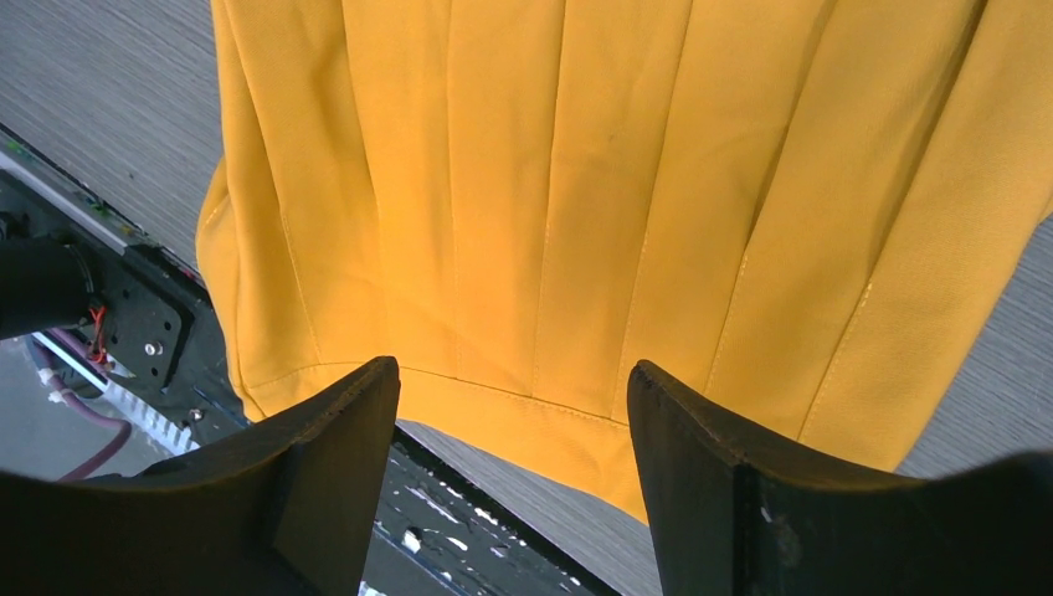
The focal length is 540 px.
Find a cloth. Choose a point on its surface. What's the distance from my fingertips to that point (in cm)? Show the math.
Where the fingertips would meet: at (509, 370), depth: about 14.9 cm
Cloth: at (546, 191), depth: about 24.1 cm
Forward = object depth - fingertip depth = 24.1 - 14.9 = 9.2 cm
Right of the fingertips: about 1.5 cm
Down from the fingertips: about -6.9 cm
Straight-line distance = sqrt(forward^2 + right^2 + down^2) = sqrt(9.2^2 + 1.5^2 + (-6.9)^2) = 11.6 cm
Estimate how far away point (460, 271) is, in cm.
26.5
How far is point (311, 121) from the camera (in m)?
0.24
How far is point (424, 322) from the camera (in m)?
0.28
